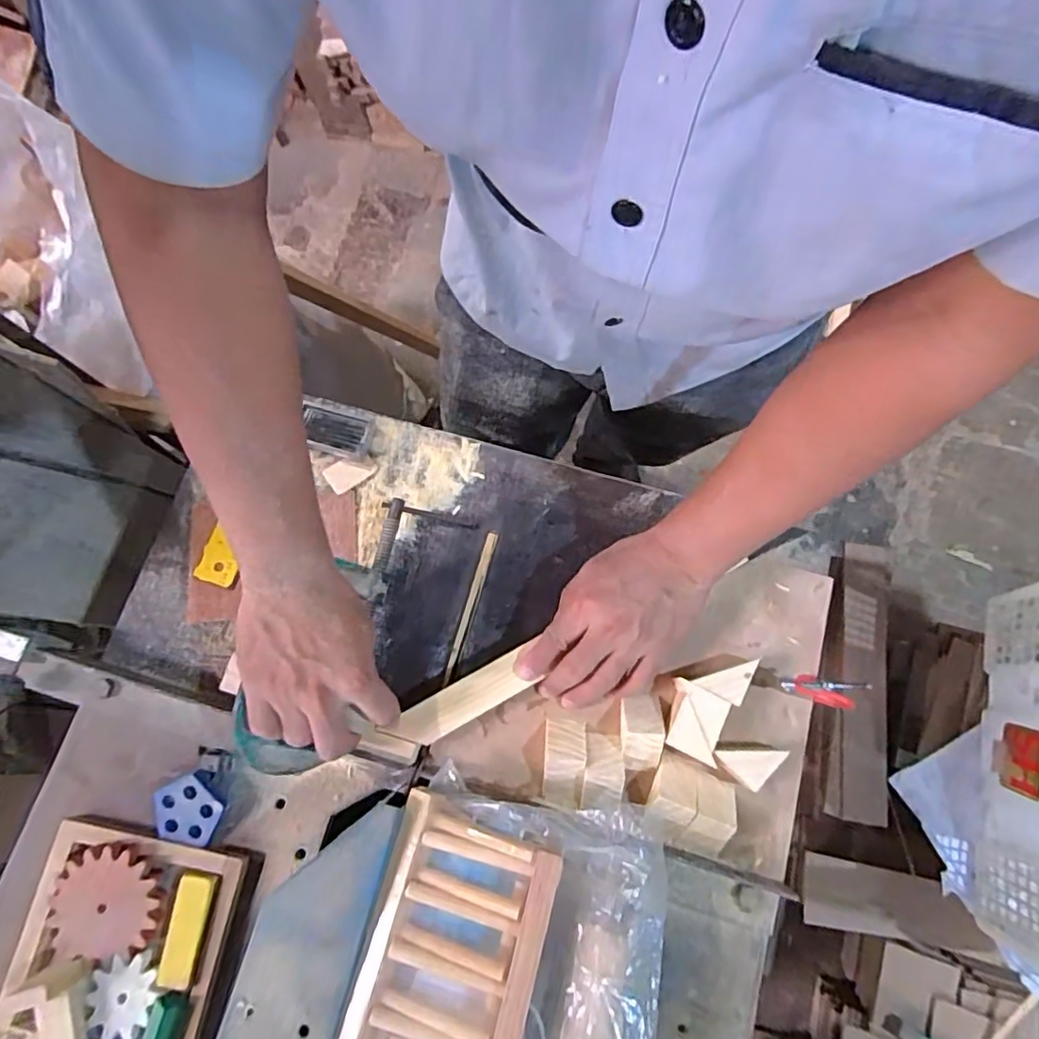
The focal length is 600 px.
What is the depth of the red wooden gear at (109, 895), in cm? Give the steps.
Edge pixels: (102, 845), (102, 961)
True span ≈ 9.1 cm
Span in pixels = 961 − 845 = 116 px
Depth = focal length × true span ÷ span in pixels = 600 × 9.1 ÷ 116 = 47.1 cm
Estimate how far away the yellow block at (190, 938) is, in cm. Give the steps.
Edge pixels: (199, 873), (171, 991)
True span ≈ 9.5 cm
Span in pixels = √((199 − 171)² + (991 − 873)²) = 121 px
Depth = focal length × true span ÷ span in pixels = 600 × 9.5 ÷ 121 = 47.1 cm
